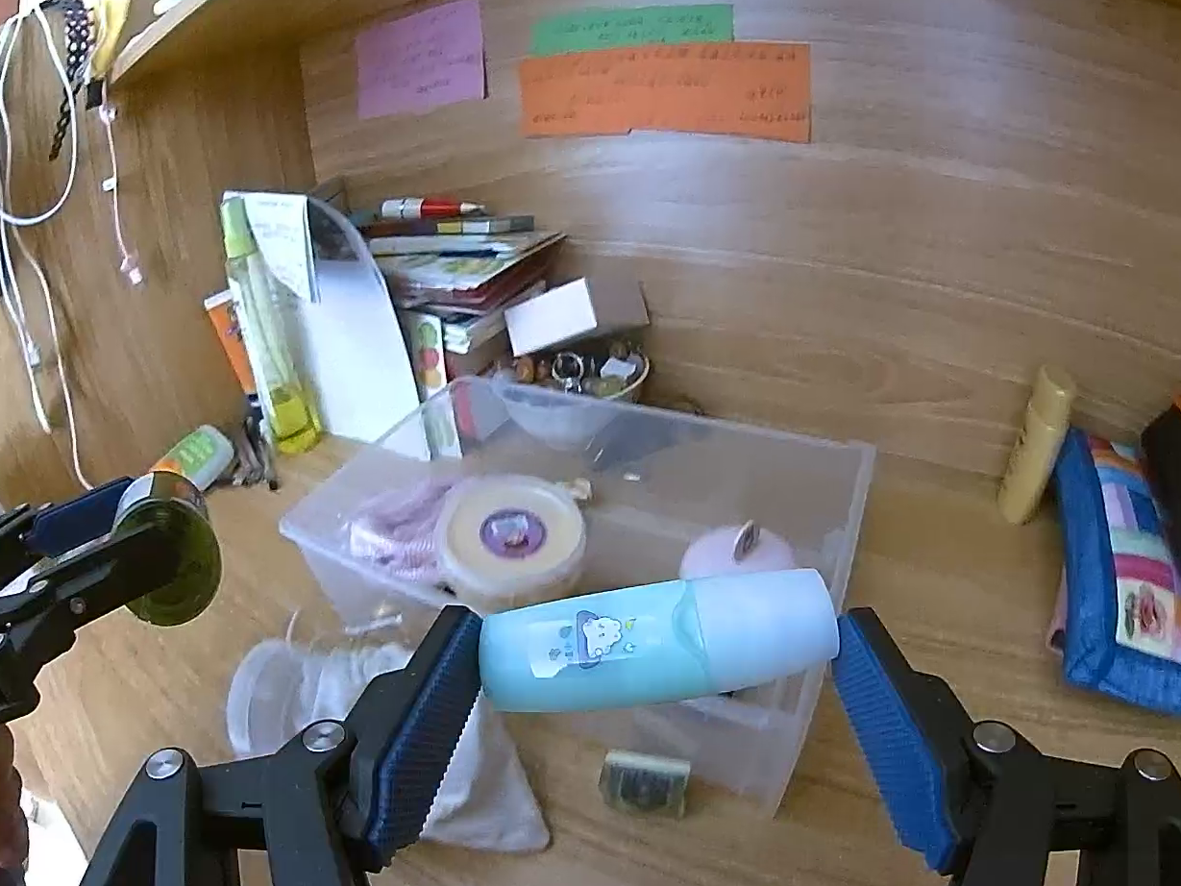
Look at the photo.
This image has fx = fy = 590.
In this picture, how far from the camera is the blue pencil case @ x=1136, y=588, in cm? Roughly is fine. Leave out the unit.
21
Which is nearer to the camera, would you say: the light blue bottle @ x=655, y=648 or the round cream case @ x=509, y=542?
light blue bottle
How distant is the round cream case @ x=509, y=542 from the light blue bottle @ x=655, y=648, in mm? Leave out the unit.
156
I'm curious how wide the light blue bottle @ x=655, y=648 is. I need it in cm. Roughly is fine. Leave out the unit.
2
